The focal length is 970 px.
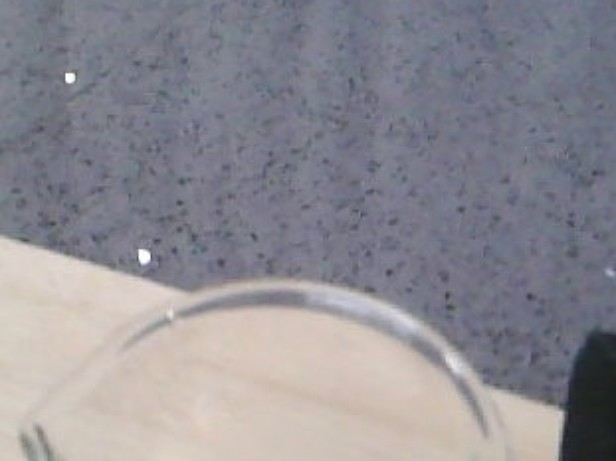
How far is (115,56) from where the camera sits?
1.128 feet

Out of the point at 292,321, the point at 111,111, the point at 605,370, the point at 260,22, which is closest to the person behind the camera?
the point at 605,370

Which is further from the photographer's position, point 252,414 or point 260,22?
point 260,22

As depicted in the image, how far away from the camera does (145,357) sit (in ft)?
0.643

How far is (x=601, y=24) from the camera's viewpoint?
37.5cm

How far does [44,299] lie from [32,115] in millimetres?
117

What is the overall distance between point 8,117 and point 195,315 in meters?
0.136

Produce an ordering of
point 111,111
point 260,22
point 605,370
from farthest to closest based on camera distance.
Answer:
point 260,22 > point 111,111 > point 605,370

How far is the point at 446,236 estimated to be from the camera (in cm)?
26.3

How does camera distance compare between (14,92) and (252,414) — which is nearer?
(252,414)

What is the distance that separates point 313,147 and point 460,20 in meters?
0.112

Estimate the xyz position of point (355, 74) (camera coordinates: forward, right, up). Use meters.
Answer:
(0.338, 0.017, 0.055)

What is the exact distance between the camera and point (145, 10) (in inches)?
14.79

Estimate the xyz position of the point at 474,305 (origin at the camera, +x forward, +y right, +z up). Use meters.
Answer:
(0.242, 0.041, -0.018)

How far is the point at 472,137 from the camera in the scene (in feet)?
1.001

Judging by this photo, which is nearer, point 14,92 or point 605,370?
point 605,370

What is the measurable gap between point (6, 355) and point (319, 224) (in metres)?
0.099

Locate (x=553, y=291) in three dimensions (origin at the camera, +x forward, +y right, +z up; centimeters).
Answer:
(24.6, 6.1, -1.5)

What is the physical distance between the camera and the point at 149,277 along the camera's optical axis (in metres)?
0.246

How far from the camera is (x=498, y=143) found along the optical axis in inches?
11.94

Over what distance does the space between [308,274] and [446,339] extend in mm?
40

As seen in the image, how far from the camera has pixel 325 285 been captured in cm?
22.3
